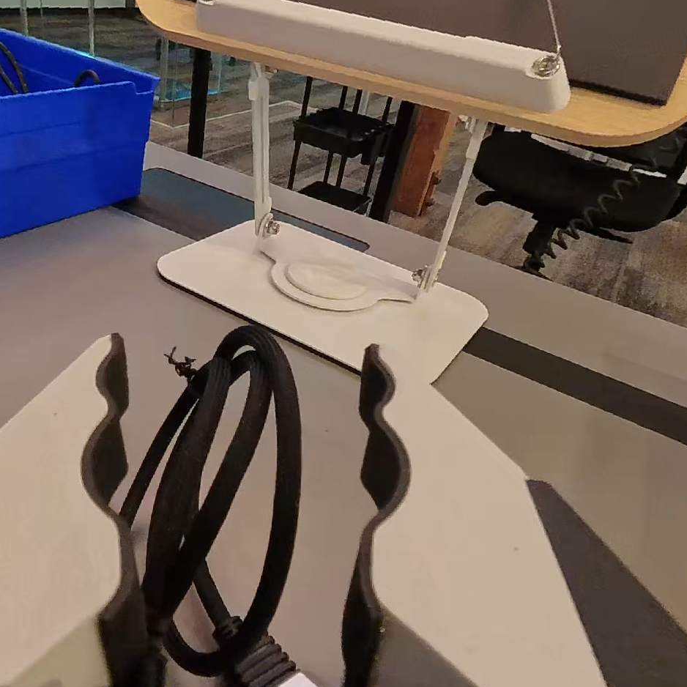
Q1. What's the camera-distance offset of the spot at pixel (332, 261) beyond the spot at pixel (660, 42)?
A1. Roughly 5.9 inches

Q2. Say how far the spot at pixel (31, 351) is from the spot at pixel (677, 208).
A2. Roughly 75.3 inches

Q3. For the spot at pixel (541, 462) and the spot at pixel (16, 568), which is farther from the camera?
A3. The spot at pixel (541, 462)

